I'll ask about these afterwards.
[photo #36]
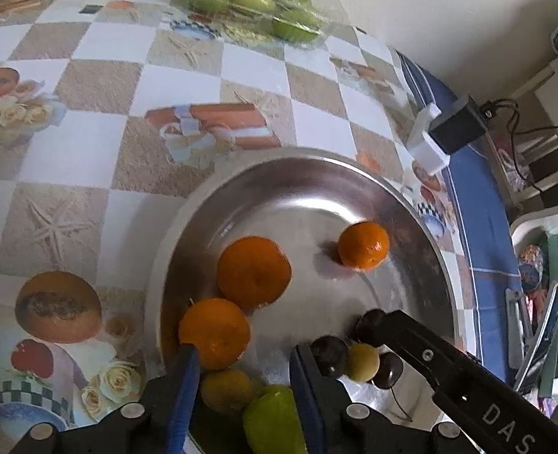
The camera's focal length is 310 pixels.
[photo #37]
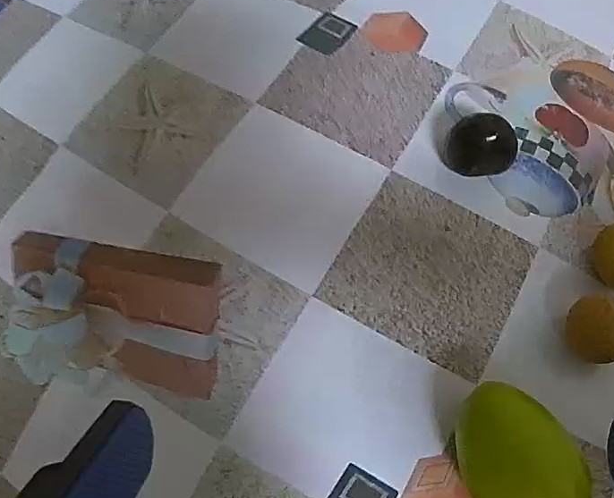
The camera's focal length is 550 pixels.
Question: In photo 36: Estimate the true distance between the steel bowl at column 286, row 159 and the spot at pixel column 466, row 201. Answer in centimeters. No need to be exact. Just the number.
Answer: 30

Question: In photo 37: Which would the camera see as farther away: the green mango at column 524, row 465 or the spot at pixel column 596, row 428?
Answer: spot at pixel column 596, row 428

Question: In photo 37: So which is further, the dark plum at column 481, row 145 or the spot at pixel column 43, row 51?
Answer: spot at pixel column 43, row 51

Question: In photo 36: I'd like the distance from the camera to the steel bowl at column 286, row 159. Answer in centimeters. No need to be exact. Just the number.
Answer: 20

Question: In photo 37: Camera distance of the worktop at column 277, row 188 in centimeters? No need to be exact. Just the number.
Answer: 22

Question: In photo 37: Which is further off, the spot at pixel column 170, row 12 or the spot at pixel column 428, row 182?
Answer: spot at pixel column 170, row 12

